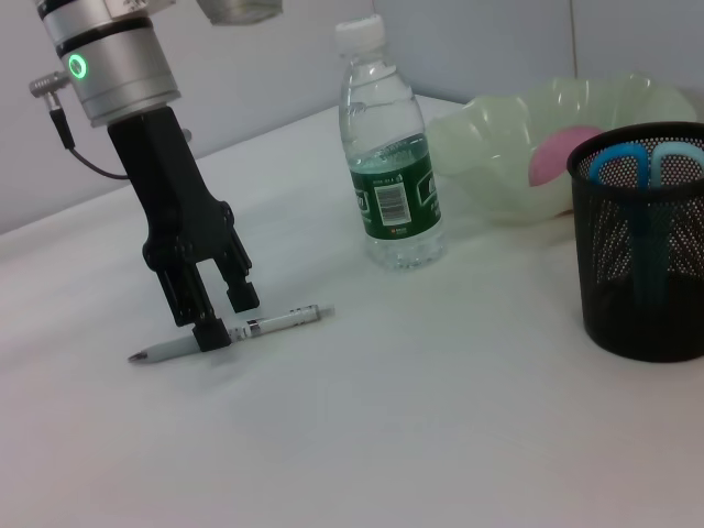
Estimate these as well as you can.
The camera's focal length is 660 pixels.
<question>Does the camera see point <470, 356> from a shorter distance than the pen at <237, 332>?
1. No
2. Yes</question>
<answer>2</answer>
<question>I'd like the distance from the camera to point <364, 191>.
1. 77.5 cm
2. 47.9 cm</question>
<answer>2</answer>
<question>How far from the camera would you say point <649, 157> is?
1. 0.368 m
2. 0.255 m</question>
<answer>1</answer>
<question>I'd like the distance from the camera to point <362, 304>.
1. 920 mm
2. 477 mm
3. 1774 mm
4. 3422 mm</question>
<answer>2</answer>
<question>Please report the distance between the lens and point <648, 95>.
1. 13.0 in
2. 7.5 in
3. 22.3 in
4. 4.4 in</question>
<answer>3</answer>
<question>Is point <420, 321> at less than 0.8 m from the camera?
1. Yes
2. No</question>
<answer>1</answer>
